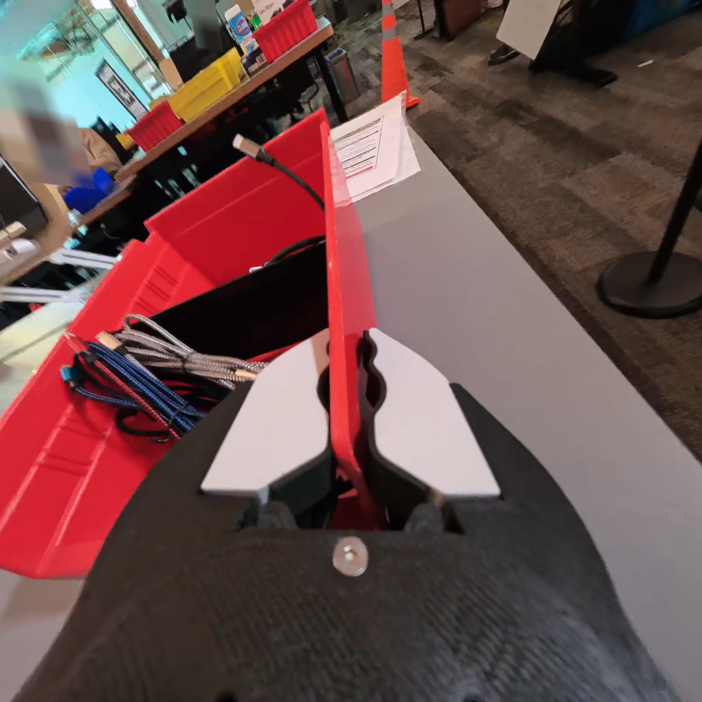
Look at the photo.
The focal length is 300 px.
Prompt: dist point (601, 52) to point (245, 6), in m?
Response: I'd say 2.001 meters.

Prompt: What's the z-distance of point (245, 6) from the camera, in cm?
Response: I'd estimate 159.0 centimeters.

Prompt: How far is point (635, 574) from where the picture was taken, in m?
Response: It's about 0.107 meters away.

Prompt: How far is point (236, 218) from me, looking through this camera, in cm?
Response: It's about 30.2 centimeters away.

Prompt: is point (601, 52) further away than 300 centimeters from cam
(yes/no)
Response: No.

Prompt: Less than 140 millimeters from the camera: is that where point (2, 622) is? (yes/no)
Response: No.

